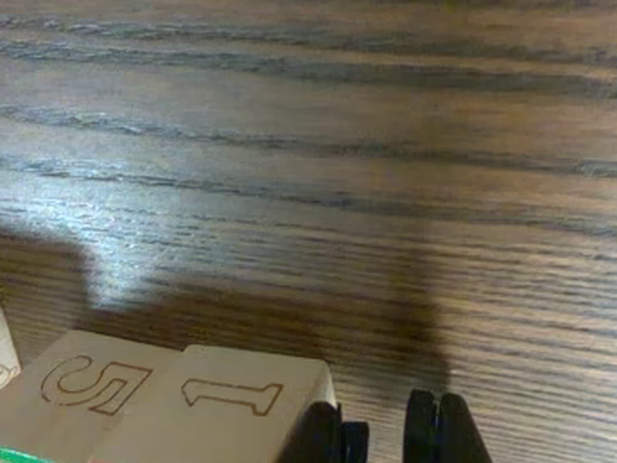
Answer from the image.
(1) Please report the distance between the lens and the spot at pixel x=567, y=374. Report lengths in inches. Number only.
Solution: 3.5
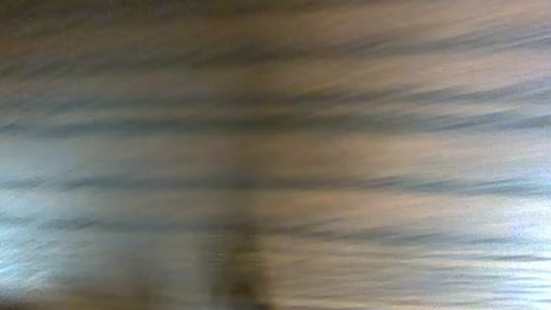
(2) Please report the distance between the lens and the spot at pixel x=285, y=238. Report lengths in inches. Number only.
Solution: 3.5
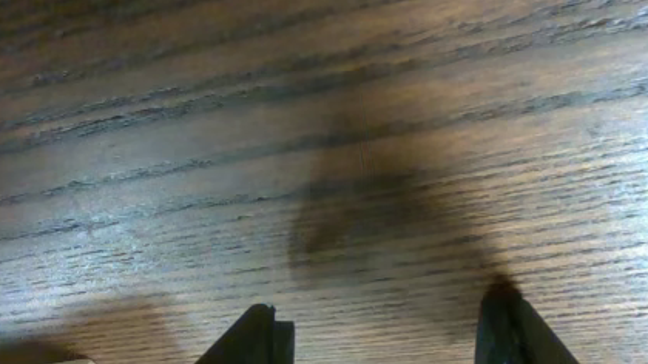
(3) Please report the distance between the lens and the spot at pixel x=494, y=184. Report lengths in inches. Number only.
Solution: 3.3
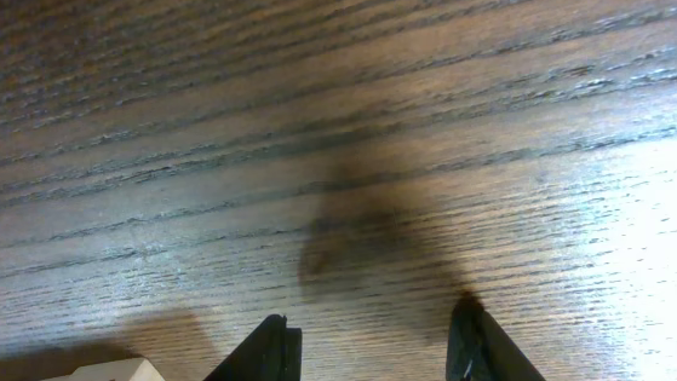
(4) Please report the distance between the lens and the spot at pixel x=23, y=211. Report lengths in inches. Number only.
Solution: 4.1
